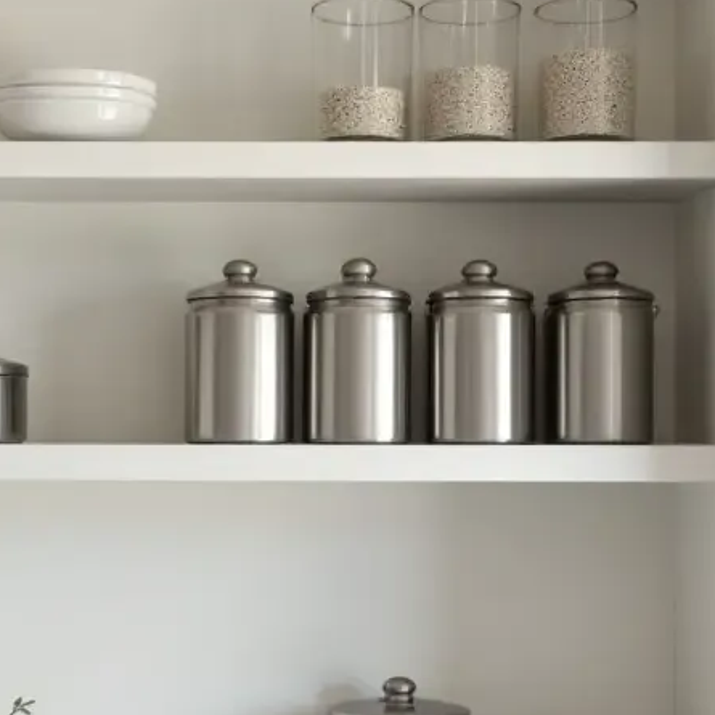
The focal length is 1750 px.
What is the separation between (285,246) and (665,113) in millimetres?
536

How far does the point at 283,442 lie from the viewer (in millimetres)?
2138

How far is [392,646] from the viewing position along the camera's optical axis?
2.34m

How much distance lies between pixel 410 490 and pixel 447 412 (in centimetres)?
23

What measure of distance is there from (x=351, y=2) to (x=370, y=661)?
85cm

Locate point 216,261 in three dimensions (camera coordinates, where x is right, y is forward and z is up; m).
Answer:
(-0.19, 2.35, 0.13)

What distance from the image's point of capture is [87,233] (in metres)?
2.33

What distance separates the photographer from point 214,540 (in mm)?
2322

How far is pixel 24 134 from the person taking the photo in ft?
6.87

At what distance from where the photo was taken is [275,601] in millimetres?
2327

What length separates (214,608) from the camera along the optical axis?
7.60 ft

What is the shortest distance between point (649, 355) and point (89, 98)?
75 centimetres

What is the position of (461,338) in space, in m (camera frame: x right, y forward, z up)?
(0.13, 2.17, 0.02)

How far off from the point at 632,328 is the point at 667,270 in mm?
241

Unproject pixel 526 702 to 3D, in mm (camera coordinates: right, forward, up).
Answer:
(225, 2356, -463)

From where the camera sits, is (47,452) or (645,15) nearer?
(47,452)

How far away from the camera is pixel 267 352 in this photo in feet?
7.02

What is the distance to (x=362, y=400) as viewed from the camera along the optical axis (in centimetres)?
213

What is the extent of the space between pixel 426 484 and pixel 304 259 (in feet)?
1.12
